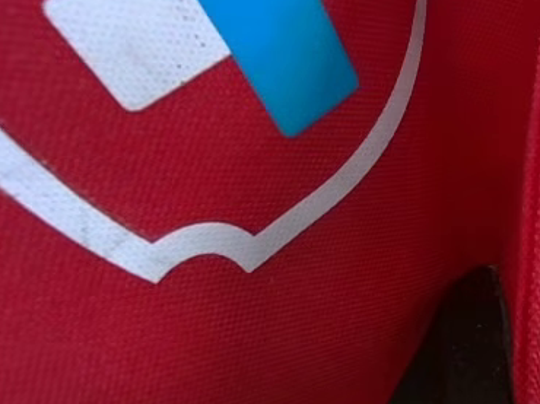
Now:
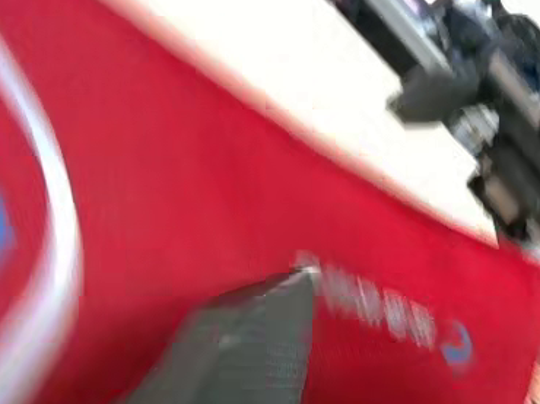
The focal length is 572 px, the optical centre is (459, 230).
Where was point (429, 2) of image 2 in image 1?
hidden
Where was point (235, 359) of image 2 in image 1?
on the gripper
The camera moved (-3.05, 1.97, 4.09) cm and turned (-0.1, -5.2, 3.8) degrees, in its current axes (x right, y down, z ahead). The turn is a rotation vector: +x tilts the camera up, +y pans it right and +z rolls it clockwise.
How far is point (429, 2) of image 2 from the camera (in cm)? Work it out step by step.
Match in image 1: hidden, so can't triangulate
Depth ≈ 126.8 cm
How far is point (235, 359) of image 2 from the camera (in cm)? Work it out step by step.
Match in image 1: it moves with the camera, so can't triangulate
Depth ≈ 6.8 cm
